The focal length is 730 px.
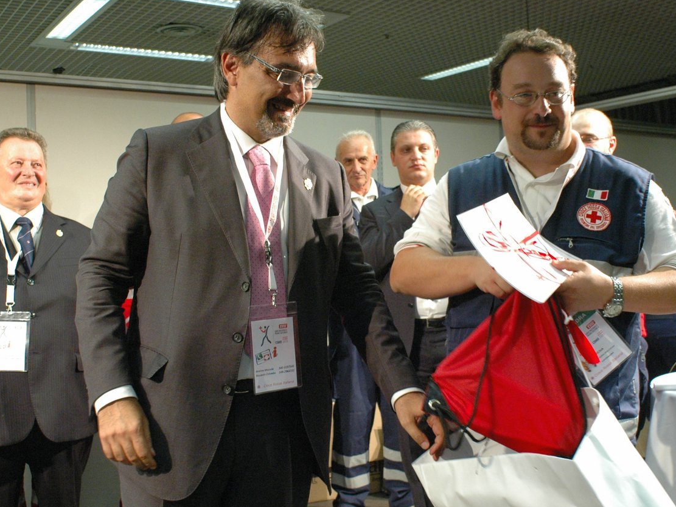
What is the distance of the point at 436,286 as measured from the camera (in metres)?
1.52

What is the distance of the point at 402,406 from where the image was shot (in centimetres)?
151

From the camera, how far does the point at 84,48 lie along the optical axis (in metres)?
7.89

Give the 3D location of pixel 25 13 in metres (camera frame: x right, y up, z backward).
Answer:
(-2.81, 2.16, -6.63)

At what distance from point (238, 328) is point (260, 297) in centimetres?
9

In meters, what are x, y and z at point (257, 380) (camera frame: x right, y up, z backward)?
(-0.16, -0.25, -1.43)

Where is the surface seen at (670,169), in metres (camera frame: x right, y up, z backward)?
(2.53, 0.64, -5.49)

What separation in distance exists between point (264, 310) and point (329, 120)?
2839 millimetres

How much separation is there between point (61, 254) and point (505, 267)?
214cm

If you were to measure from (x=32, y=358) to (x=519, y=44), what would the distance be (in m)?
2.03

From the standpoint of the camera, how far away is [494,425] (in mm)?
1268

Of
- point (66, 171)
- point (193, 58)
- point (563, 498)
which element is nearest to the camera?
point (563, 498)

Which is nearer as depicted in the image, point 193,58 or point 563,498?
point 563,498

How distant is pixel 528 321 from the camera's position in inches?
51.4

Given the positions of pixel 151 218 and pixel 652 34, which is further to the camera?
pixel 652 34

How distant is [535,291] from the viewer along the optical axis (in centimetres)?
115

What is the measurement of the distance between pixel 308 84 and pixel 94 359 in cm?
70

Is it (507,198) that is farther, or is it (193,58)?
(193,58)

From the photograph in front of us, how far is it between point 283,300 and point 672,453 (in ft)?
5.75

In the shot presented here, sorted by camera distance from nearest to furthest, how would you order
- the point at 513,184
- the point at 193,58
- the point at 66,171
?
the point at 513,184 < the point at 66,171 < the point at 193,58

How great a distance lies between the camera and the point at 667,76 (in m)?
9.54

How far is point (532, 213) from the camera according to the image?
5.28 feet

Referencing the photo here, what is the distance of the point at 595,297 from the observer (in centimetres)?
133
